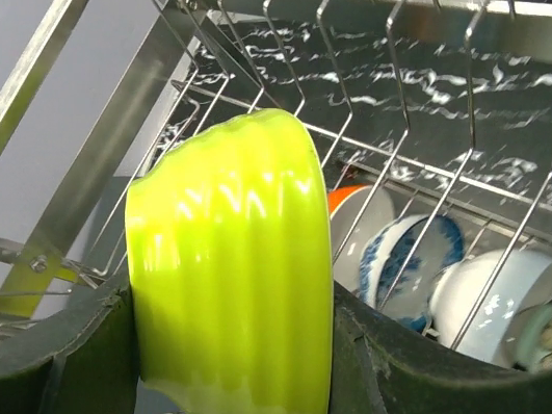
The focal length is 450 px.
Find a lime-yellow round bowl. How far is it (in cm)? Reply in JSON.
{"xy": [226, 216], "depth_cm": 10.9}
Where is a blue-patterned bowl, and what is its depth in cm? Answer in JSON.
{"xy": [388, 248], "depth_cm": 38.3}
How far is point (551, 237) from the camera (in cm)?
44.2
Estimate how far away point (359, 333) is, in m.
0.091
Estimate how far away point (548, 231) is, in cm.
44.6
